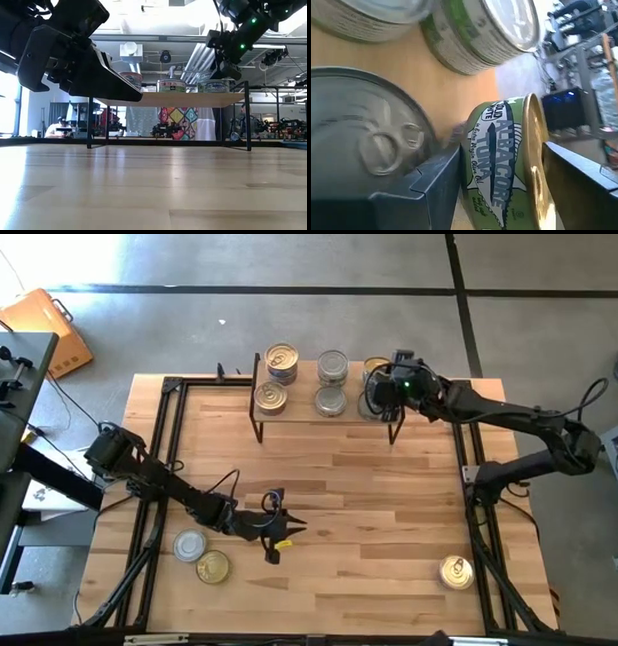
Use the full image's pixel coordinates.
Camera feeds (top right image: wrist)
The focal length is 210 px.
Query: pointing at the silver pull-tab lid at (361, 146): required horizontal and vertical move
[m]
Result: left by 0.06 meters; up by 0.01 meters
